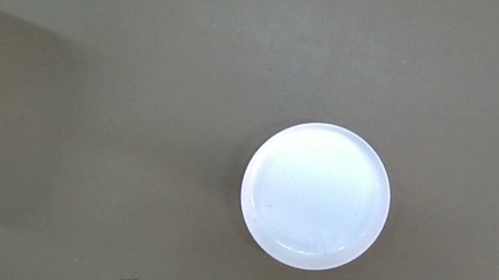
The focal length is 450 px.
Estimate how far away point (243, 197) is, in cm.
56.1
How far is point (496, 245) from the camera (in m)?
0.584
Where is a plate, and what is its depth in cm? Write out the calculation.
Location: (316, 186)
Opposite edges: (241, 196), (389, 196)
Size in the image = 389 - 241 = 148 px
Actual size: about 18.5 cm
Depth = focal length * actual size / size in the image = 450 * 18.5 / 148 = 56.2 cm
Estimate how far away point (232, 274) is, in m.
0.583
